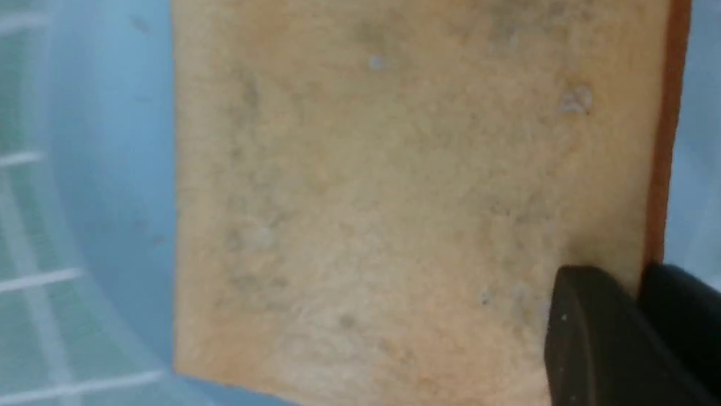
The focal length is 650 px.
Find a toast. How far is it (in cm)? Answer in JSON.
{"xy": [404, 139], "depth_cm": 12.3}
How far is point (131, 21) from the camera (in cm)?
18.5
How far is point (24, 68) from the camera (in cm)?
20.1
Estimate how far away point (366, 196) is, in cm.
12.6
